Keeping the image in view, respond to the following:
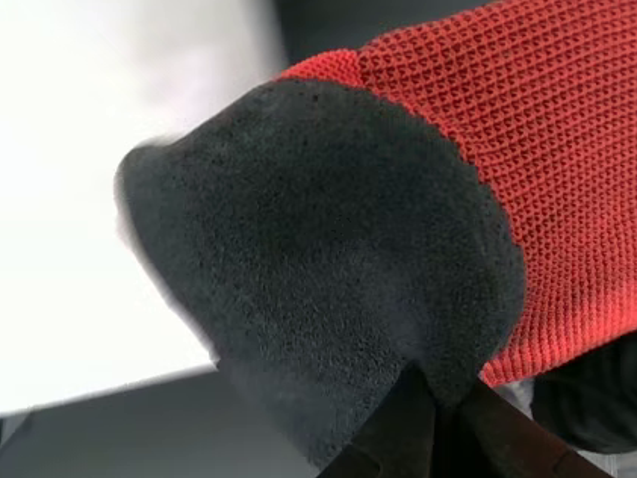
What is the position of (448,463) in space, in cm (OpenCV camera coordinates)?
(2.0, 3.5, 8.6)

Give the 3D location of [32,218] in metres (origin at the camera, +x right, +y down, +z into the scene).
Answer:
(-0.135, -0.009, 0.297)

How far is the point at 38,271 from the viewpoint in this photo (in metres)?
0.30

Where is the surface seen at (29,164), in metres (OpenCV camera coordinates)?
(-0.131, -0.033, 0.288)

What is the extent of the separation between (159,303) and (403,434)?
253 millimetres

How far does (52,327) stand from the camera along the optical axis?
12.38 inches

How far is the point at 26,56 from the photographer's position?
27.2 cm

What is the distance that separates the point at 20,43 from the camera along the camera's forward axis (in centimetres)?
27.1

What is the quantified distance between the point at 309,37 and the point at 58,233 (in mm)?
152

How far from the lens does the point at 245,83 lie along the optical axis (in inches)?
10.72

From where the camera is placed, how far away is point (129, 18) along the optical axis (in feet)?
0.87

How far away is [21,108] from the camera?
28.0cm

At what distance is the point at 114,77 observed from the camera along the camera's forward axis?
0.27 m

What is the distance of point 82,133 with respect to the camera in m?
0.28
